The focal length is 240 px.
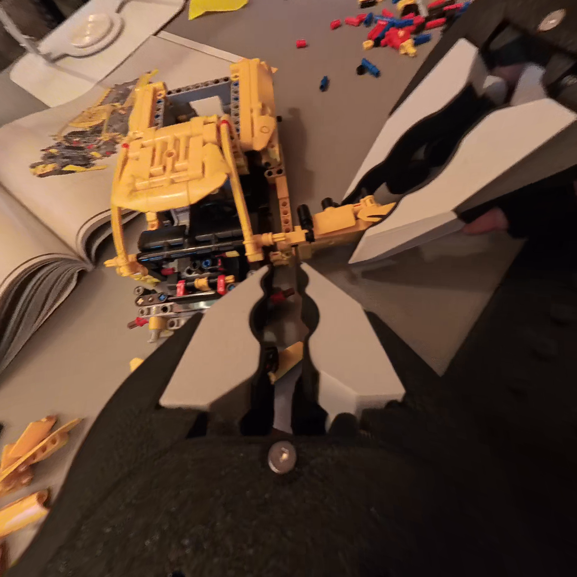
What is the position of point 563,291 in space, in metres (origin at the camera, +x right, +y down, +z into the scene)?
(0.145, 0.001, 0.128)

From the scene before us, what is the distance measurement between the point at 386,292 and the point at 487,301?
0.195 feet

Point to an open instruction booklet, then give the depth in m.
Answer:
(47, 187), 0.209 m

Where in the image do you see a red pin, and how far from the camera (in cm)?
(281,294), 15.6 cm

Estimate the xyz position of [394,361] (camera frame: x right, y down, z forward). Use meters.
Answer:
(0.033, 0.023, 0.075)

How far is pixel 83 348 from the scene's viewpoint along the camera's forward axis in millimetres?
189

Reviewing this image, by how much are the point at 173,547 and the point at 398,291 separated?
0.159m

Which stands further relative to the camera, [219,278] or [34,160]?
[34,160]

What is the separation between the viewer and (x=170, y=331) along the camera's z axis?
0.539ft

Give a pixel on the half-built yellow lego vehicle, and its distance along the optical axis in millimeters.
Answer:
(174, 162), 139 millimeters

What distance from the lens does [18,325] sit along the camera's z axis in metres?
0.188

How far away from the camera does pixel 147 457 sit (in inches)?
2.07

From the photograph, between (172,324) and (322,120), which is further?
(322,120)

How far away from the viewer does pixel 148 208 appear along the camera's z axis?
5.24 inches

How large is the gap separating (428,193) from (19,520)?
0.303m

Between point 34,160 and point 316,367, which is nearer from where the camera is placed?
point 316,367

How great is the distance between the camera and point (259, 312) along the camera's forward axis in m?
0.099

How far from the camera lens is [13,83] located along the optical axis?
0.331 m

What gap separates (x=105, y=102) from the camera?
0.275m

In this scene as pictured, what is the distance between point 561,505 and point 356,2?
428 mm
